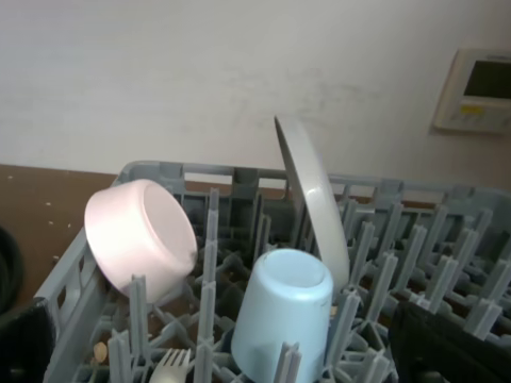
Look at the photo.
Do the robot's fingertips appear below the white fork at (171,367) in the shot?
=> no
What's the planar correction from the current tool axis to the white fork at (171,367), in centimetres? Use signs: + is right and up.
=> -3.6, -16.3
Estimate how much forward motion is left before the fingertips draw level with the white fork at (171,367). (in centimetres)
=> 11.3
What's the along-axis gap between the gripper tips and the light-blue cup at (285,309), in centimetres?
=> 10.5
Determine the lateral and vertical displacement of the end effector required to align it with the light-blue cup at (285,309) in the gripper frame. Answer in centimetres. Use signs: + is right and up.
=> +4.5, -9.6
